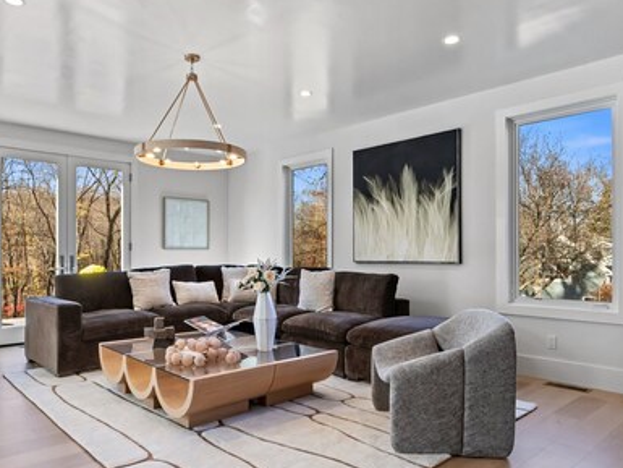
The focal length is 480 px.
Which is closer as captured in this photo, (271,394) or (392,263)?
(271,394)

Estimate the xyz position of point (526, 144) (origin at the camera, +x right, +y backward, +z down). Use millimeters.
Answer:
(1922, -4463, -795)

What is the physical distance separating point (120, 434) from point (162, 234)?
4.18 meters

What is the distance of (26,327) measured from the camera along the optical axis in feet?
14.9

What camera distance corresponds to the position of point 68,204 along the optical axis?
18.7 ft

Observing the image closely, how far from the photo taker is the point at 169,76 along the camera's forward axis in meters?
4.04

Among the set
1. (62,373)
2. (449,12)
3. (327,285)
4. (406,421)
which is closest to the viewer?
(406,421)

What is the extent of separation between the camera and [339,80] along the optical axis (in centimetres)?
421

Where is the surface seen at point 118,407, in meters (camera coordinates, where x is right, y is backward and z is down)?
(-1.32, -3.17, 1.19)

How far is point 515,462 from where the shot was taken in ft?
8.23

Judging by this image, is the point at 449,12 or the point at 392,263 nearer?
the point at 449,12

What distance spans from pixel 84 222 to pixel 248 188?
2284mm

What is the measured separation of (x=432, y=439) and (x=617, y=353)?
6.94 feet

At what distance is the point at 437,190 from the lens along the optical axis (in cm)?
486

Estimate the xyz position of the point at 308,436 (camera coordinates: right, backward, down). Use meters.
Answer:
(-0.02, -2.73, 1.17)

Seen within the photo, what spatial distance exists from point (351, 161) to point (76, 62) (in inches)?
121

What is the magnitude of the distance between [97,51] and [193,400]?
8.59ft

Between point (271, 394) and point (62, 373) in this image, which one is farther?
point (62, 373)

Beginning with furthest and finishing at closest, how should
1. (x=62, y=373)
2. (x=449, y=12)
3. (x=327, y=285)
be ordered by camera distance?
(x=327, y=285) → (x=62, y=373) → (x=449, y=12)

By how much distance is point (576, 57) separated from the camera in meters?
3.84

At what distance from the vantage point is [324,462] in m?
2.40

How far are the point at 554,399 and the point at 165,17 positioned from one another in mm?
3777

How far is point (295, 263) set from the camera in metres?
6.36
